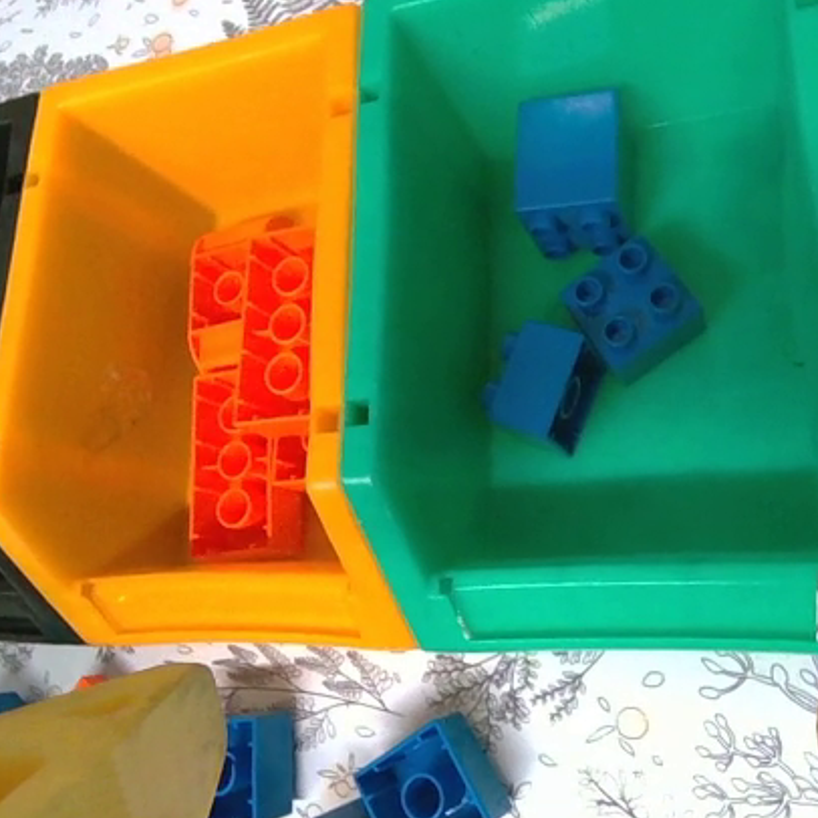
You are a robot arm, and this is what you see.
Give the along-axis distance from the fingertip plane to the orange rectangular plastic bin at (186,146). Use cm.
Around 21.3 cm.
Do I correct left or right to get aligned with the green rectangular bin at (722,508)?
Right.
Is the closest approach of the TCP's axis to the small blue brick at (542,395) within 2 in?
Yes.
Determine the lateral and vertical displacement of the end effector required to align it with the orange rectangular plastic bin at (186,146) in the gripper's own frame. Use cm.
Left 11.2 cm, then up 3.6 cm.
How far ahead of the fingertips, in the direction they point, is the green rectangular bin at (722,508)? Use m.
Around 0.124 m.
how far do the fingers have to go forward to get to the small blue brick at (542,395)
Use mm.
Around 131 mm.
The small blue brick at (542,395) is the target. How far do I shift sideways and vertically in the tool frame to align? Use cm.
Right 0.9 cm, then down 2.2 cm.
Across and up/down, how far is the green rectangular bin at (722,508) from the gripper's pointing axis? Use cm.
Right 6.1 cm, then down 5.5 cm.
